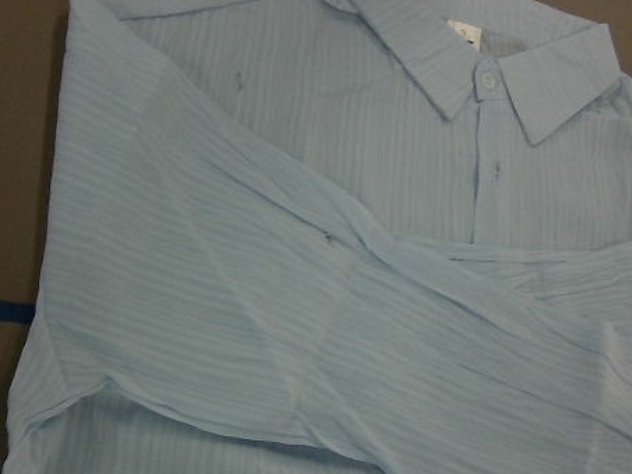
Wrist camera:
**Question:** How far from the camera would you say the point at (540, 81) is, in cm?
**Answer:** Around 46.8 cm.

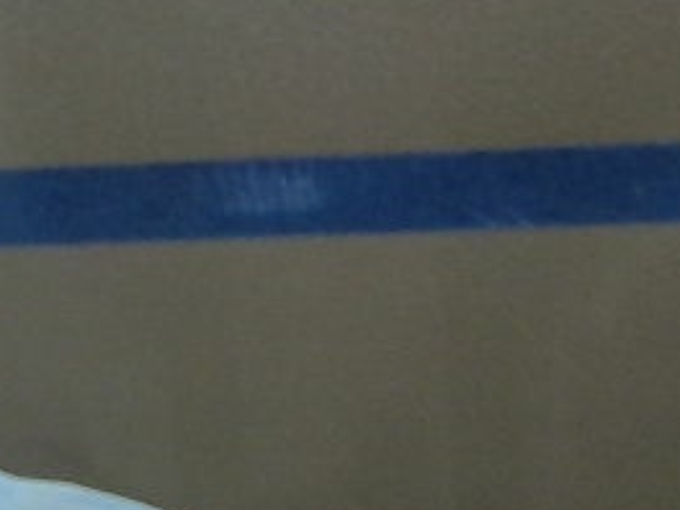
**Question:** How far from the camera would you say the point at (3, 356) is, in cm?
**Answer:** Around 15.4 cm.

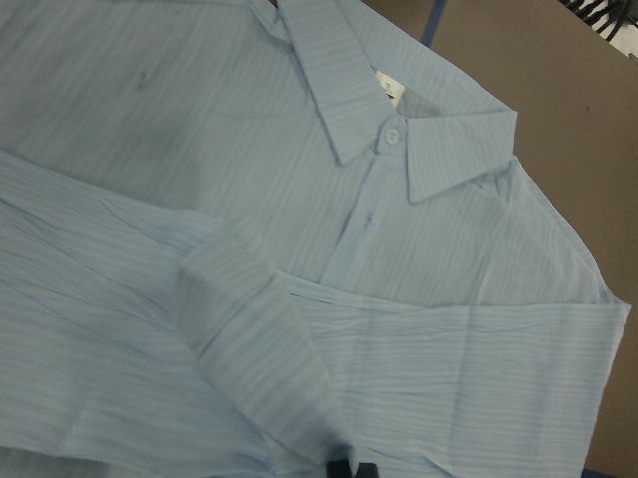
**Question:** How far from the camera would you say the point at (604, 462) is, in cm?
**Answer:** Around 42.2 cm.

